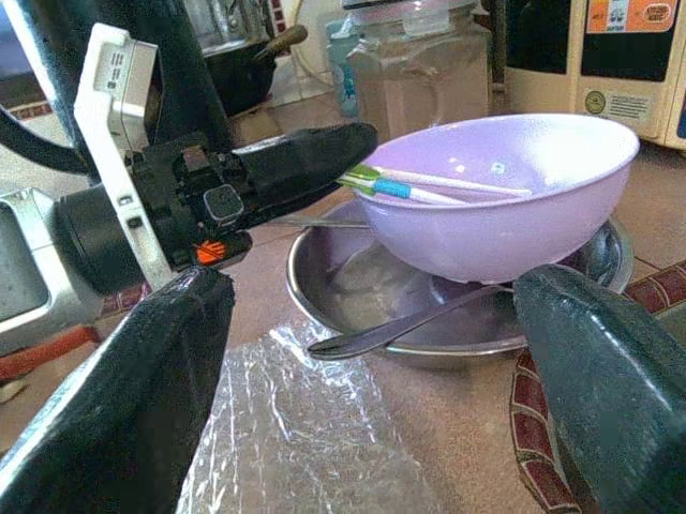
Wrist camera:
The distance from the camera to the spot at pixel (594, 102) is 35.1 centimetres.
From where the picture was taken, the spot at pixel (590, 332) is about 6.9 centimetres away.
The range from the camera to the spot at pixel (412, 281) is 26.7 centimetres.
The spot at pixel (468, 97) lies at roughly 39.6 centimetres from the camera.
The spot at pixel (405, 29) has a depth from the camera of 36.1 centimetres.
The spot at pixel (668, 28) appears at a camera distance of 28.4 centimetres.
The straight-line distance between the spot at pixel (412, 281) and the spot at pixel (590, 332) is 19.7 centimetres.
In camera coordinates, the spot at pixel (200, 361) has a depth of 7.7 centimetres.
